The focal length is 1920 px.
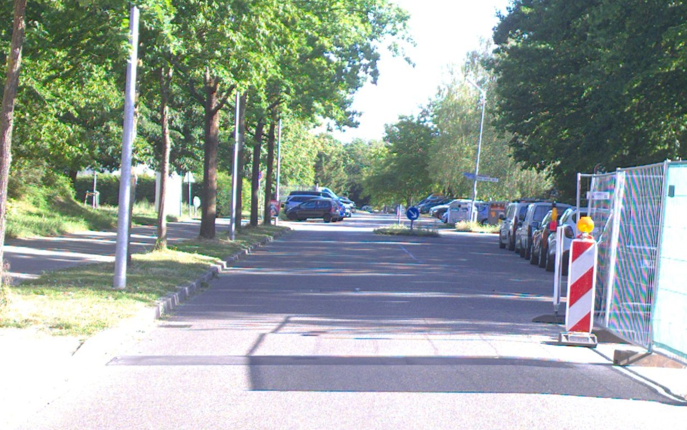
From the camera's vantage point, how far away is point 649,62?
149 ft

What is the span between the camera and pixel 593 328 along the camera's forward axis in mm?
21339

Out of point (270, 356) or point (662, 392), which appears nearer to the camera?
point (662, 392)

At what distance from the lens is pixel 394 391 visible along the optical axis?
15555 mm

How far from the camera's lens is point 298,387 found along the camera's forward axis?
52.0ft

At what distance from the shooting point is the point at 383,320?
985 inches

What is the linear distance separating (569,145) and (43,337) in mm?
51787

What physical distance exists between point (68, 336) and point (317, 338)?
3222 mm

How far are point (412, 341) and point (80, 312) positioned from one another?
3.96 meters

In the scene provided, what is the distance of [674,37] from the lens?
44787 millimetres

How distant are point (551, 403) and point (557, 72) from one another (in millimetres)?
51680

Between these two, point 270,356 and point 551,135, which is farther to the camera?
point 551,135

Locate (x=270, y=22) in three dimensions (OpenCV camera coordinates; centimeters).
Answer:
(-160, -419, 4221)

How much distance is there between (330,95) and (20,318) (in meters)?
58.2

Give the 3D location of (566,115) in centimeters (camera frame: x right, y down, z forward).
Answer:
(780, -345, 6717)

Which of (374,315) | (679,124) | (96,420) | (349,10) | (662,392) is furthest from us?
(349,10)

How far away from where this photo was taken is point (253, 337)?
2160 centimetres

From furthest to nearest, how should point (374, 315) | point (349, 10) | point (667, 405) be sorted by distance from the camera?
point (349, 10), point (374, 315), point (667, 405)

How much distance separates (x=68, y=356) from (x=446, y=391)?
4.32m

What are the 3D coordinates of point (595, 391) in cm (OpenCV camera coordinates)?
(209, 145, 1587)

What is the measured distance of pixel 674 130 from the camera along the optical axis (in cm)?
4808

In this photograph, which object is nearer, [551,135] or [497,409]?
[497,409]

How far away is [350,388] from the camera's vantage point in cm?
1589
